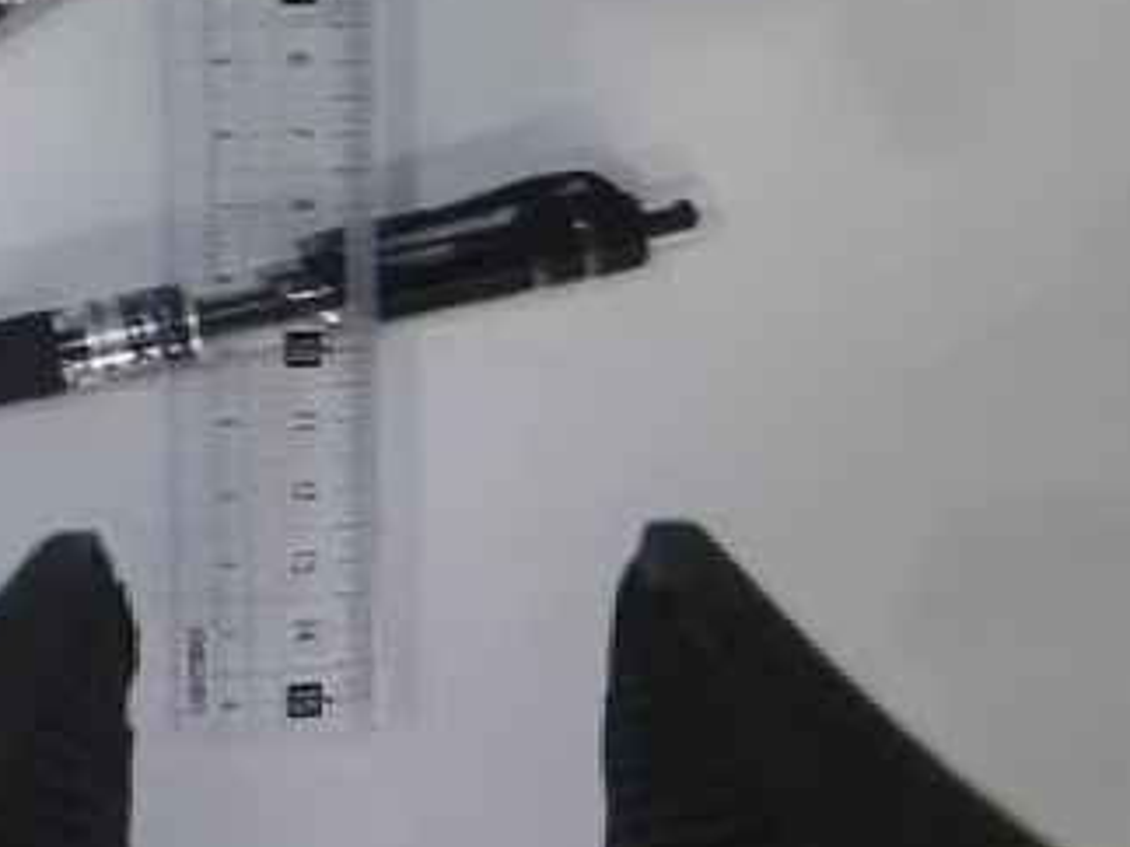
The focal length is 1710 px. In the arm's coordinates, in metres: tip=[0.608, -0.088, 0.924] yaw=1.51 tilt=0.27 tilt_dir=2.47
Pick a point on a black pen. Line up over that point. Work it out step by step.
Black pen: at (561, 229)
Going straight down, the gripper lands at: (202, 213)
Error right in the picture ≈ 0.050 m
Error up in the picture ≈ -0.002 m
Picture right, in the arm's axes = (cos(yaw), sin(yaw)) = (cos(1.51), sin(1.51)) = (0.061, 0.998)
Picture up, in the arm's axes = (-sin(yaw), cos(yaw)) = (-0.998, 0.061)
Move = error right × picture right + error up × picture up = 0.050 × (0.061, 0.998) + (-0.002) × (-0.998, 0.061) = (0.005, 0.050) m
New position = tip + move = (0.608, -0.088) + (0.005, 0.050) = (0.613, -0.038) m
Distance to move = √(0.005² + 0.050²) = 0.050 m
Lined up already (within 0.02 m)? 0.050 ≥ 0.02, so no
